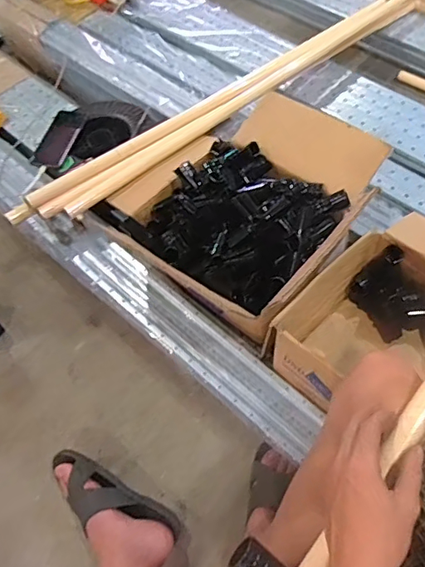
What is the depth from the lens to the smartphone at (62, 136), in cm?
112.6
